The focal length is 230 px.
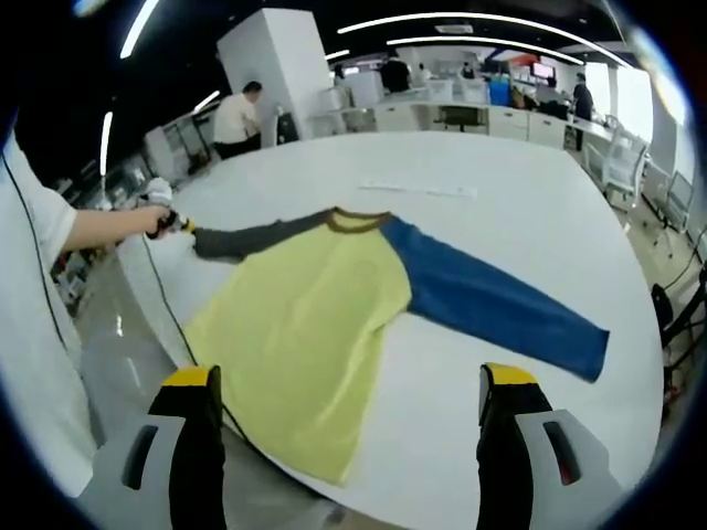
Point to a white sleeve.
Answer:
(51,218)

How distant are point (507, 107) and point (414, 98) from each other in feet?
3.381

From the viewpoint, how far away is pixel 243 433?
0.210 metres

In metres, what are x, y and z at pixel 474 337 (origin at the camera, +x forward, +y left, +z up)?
(0.244, -0.150, -0.086)

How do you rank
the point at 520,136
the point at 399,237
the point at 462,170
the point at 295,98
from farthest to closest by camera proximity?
the point at 295,98, the point at 520,136, the point at 462,170, the point at 399,237

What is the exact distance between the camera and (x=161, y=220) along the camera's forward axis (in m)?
0.445

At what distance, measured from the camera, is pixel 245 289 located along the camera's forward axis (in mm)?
395

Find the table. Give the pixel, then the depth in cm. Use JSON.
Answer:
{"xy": [520, 221], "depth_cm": 36.3}

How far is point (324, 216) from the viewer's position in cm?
49.6

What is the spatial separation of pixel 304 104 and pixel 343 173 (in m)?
2.560

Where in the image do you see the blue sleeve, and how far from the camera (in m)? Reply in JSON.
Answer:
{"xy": [486, 304], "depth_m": 0.267}

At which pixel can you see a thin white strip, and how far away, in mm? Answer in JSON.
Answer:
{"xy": [418, 191], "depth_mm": 513}

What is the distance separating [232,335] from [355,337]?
201 mm

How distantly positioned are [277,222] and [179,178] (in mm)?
5989

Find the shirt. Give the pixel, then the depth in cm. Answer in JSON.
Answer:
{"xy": [310, 321], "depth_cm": 31.5}

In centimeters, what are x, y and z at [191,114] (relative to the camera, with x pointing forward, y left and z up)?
(393.5, 392.5, 377.4)

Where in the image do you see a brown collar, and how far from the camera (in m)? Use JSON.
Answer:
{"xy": [356, 220], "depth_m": 0.467}

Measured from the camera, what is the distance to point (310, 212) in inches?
21.53

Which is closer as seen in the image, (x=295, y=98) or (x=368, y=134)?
(x=368, y=134)

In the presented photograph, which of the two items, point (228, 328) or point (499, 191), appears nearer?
point (228, 328)

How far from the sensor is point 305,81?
2319 mm

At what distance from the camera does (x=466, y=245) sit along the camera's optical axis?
0.354 meters

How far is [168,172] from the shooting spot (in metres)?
4.153
